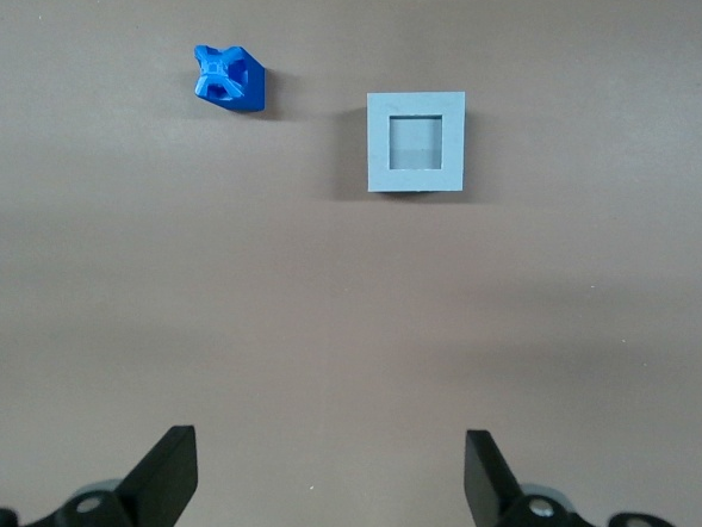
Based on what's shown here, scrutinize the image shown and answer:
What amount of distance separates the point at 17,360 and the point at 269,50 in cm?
48.3

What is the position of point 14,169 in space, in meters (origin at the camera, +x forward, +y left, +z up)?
(0.532, 0.381, 0.106)

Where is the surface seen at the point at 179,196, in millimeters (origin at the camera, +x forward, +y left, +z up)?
(529, 195, 76)

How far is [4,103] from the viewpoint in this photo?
0.52 metres

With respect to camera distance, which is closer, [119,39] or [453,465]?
[119,39]

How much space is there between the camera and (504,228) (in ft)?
1.70

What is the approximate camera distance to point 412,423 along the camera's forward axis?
1.854ft

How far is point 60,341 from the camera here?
1.863 feet

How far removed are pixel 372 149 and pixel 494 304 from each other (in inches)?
9.15

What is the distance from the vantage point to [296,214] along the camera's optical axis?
0.53 m

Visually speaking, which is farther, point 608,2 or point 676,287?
point 676,287

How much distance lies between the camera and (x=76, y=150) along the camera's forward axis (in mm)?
525

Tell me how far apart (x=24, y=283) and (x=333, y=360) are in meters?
0.38

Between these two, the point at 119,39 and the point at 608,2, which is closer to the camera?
the point at 608,2

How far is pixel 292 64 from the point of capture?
19.57 inches

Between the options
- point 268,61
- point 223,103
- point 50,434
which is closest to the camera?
point 223,103

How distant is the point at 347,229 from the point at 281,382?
20.4 centimetres

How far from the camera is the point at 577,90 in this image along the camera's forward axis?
48.7 cm

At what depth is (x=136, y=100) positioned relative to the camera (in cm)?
51.2

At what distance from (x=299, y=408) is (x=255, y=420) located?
5.8cm

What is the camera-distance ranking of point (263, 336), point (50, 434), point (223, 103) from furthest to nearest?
point (50, 434) > point (263, 336) > point (223, 103)

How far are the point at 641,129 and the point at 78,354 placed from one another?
708 mm

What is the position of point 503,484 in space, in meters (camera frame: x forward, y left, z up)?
(0.106, -0.036, -0.053)
